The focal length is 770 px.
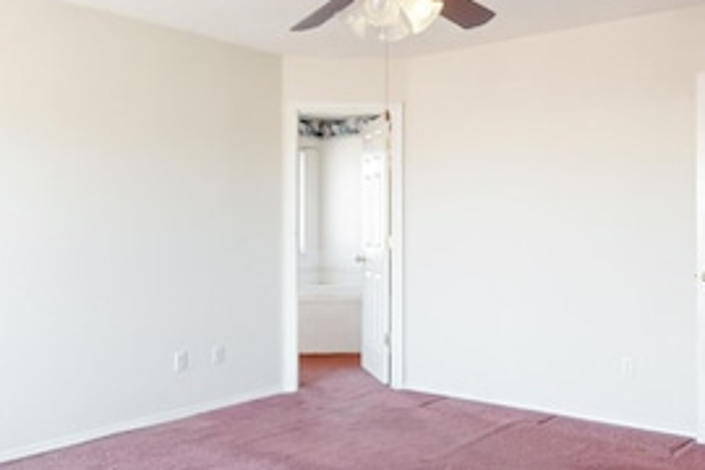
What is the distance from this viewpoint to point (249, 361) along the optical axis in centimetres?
556

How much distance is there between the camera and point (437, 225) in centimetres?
558

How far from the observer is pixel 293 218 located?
226 inches

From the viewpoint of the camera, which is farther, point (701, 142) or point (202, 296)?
point (202, 296)

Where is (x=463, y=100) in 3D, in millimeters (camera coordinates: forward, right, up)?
(5429, 806, 957)

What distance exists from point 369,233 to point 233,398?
213 cm

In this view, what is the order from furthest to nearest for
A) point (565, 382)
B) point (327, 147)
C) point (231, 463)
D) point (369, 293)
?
point (327, 147)
point (369, 293)
point (565, 382)
point (231, 463)

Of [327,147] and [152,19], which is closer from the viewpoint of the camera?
[152,19]

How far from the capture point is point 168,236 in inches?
199

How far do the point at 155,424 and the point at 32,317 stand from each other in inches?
41.2

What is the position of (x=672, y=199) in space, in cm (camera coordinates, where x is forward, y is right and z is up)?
(442, 191, 21)

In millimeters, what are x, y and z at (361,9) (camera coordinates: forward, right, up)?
(2733, 42, 800)

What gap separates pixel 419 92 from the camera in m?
5.66

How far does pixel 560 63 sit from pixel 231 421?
3.12 meters

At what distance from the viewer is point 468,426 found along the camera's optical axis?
15.6 feet

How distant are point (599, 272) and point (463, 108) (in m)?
1.53

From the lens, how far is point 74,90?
15.0ft

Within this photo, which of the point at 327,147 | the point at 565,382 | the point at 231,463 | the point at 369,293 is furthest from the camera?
the point at 327,147

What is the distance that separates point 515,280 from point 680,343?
1.17 metres

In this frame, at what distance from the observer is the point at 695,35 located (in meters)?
4.32

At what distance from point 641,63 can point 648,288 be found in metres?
1.37

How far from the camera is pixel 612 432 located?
14.9ft

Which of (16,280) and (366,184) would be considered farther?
(366,184)
